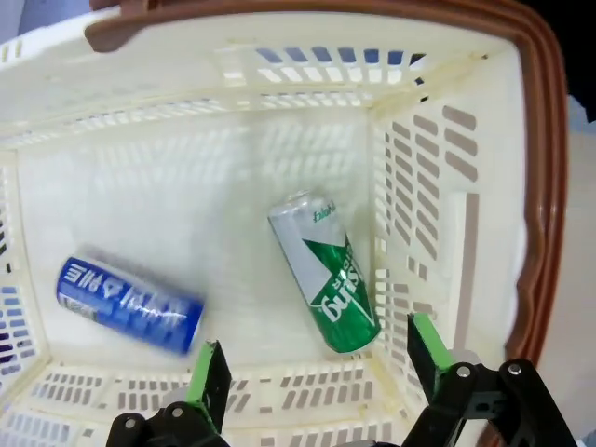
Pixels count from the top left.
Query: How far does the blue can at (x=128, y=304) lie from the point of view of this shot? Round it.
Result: 10 inches
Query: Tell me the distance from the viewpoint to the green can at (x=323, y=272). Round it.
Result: 10 inches
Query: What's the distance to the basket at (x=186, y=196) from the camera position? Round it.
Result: 11 inches
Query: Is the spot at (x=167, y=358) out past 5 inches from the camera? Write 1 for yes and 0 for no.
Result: 1
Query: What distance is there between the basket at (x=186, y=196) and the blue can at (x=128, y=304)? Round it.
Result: 4 inches
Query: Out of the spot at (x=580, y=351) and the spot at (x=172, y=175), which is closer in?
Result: The spot at (x=172, y=175)
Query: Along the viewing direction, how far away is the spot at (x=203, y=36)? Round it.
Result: 4 inches
